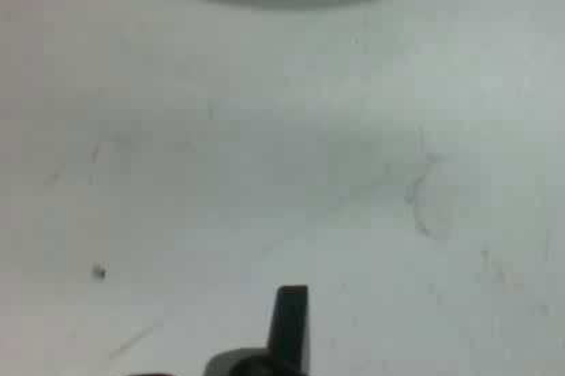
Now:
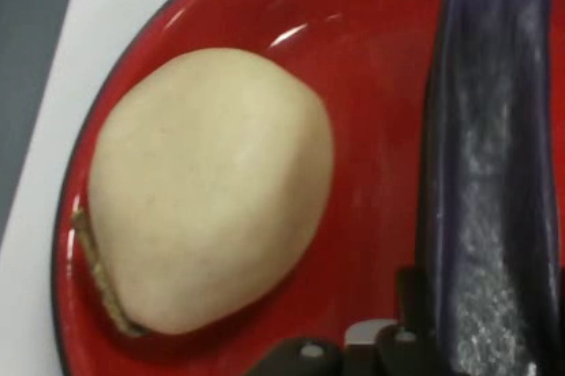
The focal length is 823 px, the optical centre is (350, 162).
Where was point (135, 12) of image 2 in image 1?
out of view
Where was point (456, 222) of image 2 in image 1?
out of view
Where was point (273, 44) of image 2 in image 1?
out of view
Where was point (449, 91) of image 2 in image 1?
out of view
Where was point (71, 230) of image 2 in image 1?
out of view
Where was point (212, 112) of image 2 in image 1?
out of view
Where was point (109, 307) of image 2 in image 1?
out of view
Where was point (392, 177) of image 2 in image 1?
out of view
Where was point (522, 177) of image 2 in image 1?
out of view
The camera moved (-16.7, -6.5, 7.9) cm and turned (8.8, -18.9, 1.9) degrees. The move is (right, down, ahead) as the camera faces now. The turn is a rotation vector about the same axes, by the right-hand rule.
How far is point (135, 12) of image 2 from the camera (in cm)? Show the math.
Match in image 1: out of view, so can't triangulate
Estimated depth ≈ 32.5 cm
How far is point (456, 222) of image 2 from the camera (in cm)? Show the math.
Match in image 1: out of view, so can't triangulate
Estimated depth ≈ 16.9 cm
